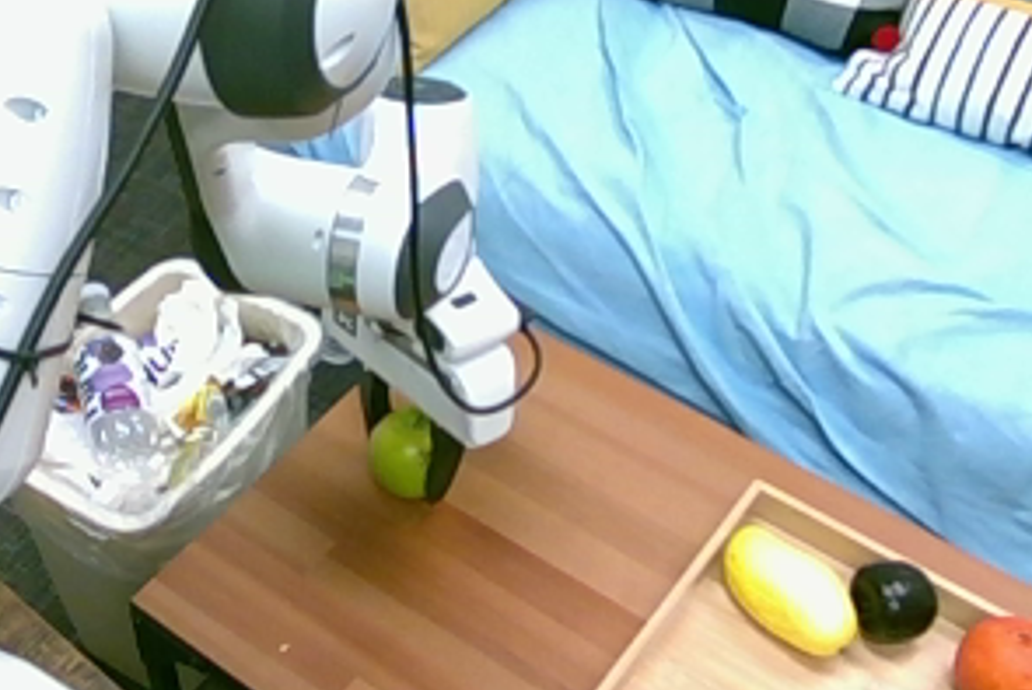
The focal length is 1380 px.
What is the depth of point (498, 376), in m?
0.999
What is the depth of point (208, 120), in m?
0.770
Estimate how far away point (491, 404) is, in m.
1.004
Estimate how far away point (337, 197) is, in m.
0.891
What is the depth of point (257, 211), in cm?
89.3
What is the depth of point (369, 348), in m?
1.099
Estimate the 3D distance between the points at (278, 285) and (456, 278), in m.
0.118
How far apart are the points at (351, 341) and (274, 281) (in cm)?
21.6
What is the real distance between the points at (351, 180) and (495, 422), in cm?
22.4
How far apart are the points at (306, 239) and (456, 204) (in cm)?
10.0
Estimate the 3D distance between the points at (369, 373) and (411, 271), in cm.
26.0
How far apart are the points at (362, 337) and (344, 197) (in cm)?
22.9
